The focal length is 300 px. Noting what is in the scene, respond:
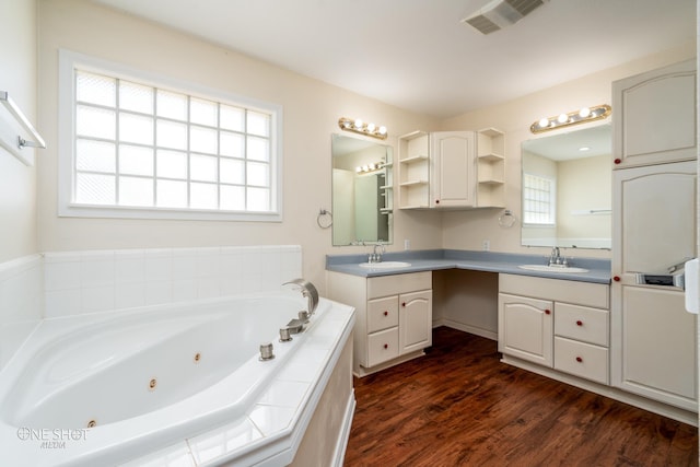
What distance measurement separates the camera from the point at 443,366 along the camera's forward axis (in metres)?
2.49

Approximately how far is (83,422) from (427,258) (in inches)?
120

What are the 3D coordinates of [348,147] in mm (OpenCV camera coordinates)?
(-16, -836, 2898)

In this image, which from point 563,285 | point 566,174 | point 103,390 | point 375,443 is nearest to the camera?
point 103,390

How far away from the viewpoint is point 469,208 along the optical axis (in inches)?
126

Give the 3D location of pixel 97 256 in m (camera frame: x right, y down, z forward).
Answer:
(-1.50, 0.14, 1.78)

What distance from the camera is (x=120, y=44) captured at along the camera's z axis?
1.87 m

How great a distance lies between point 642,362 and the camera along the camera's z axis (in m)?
1.85

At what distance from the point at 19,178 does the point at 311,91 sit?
2.02 metres

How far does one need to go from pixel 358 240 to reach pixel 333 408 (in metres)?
1.76

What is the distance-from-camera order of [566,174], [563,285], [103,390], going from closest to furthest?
[103,390], [563,285], [566,174]

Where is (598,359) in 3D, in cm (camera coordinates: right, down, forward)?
(169, 85, 203)

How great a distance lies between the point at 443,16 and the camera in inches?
74.8

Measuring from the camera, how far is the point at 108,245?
1835 millimetres

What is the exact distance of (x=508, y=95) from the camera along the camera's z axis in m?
2.96

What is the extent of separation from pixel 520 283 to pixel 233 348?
7.30 ft

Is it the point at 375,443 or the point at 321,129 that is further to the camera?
the point at 321,129

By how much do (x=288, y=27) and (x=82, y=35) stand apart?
1203mm

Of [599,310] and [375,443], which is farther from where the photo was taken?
[599,310]

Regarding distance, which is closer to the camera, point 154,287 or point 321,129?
point 154,287

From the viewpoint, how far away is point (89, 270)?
176cm

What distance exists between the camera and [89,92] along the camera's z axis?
6.14 ft

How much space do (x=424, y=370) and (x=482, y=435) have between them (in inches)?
31.5
